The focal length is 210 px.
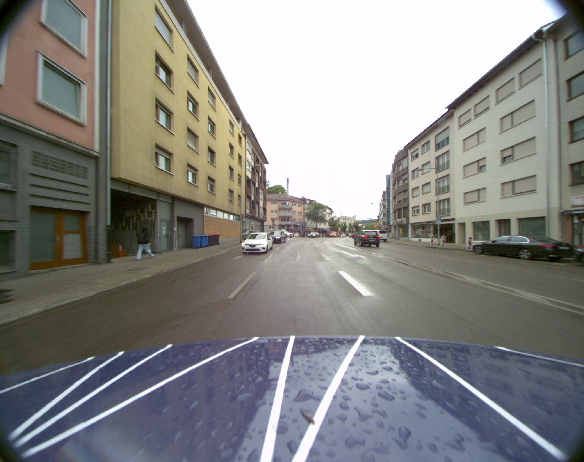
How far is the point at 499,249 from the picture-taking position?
43.5 feet

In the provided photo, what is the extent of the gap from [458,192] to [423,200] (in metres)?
6.79

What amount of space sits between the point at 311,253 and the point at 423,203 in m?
24.3

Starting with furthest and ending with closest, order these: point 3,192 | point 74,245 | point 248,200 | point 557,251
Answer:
point 248,200
point 557,251
point 74,245
point 3,192

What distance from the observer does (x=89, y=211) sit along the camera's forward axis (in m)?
8.77

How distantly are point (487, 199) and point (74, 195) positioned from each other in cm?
2993

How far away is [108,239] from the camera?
9.53 m

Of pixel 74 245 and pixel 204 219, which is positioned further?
pixel 204 219

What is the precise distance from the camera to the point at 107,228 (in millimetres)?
9437

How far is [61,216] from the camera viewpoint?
8.04 m

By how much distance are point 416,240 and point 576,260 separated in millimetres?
23315

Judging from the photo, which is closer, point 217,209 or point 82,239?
point 82,239

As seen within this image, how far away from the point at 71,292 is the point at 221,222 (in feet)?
55.5

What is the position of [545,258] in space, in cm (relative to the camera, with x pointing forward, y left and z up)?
(1101, -1356, -134)

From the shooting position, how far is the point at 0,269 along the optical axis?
6.28 m

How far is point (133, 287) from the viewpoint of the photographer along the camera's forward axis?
658 centimetres

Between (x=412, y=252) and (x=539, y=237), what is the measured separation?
947 cm

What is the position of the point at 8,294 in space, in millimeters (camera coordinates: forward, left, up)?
(5582, 7737, -1666)

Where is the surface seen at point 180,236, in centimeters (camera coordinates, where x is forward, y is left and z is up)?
(1647, 902, -23)

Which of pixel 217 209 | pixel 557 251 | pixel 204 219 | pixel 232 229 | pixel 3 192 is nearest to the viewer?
pixel 3 192

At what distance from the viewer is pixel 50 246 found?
7.68 meters

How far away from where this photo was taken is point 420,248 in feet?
69.7

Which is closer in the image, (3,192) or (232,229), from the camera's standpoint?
(3,192)
